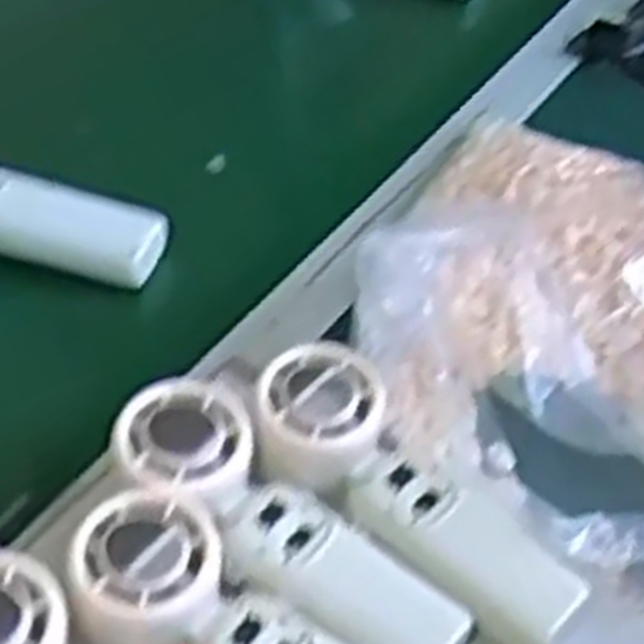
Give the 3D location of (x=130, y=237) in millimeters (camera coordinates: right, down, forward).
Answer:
(-101, -45, 662)

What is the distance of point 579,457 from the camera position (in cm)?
56.4

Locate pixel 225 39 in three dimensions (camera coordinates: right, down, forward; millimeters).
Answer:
(-97, -289, 1262)

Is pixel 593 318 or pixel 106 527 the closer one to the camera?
pixel 106 527

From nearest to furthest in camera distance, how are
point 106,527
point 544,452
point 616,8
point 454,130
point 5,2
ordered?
point 106,527 < point 544,452 < point 454,130 < point 616,8 < point 5,2

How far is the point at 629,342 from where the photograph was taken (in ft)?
1.948

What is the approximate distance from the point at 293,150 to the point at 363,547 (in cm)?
90.6

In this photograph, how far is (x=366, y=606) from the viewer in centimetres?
48.2

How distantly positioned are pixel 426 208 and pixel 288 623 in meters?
0.282

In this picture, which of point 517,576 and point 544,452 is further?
point 544,452

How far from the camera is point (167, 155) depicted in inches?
50.57

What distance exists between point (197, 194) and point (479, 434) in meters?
0.778

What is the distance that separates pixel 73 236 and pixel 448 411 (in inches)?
8.91

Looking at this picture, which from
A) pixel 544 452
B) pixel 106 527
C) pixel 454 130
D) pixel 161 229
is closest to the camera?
pixel 106 527

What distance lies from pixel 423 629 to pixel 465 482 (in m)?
0.067

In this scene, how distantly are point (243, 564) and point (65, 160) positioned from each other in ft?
2.721

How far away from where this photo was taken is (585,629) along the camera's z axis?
19.83 inches

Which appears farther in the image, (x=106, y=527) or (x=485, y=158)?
(x=485, y=158)

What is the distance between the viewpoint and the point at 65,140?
48.78 inches

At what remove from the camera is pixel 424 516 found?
501 mm

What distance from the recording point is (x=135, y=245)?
0.661 meters

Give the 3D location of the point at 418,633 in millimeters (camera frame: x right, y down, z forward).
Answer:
(38, 123, 474)

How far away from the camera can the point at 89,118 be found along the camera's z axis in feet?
4.078
